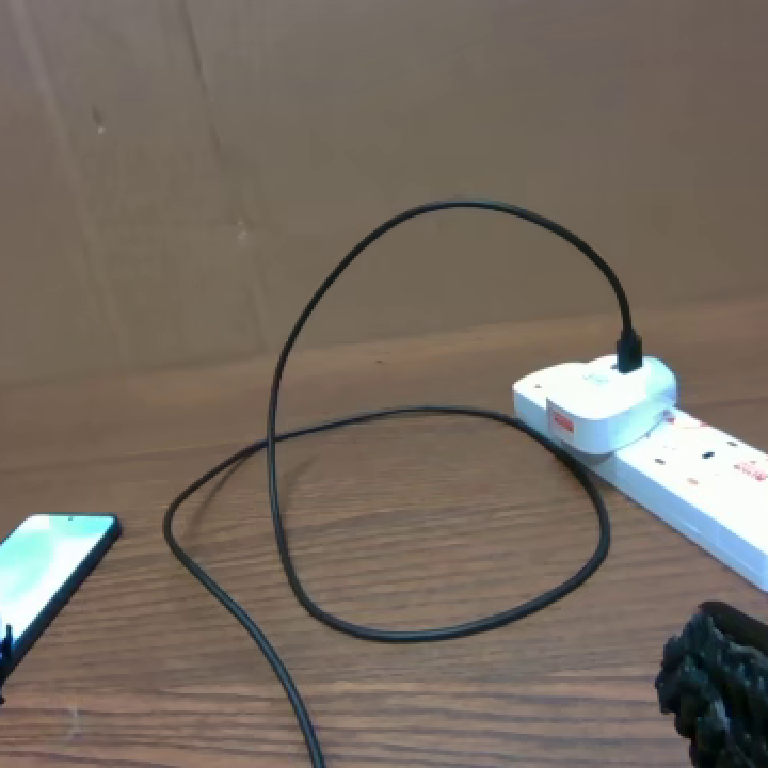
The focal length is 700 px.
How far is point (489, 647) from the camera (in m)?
0.311
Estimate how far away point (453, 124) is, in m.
0.550
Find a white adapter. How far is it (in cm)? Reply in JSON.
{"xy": [596, 406], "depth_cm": 37.5}
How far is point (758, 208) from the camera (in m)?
0.549
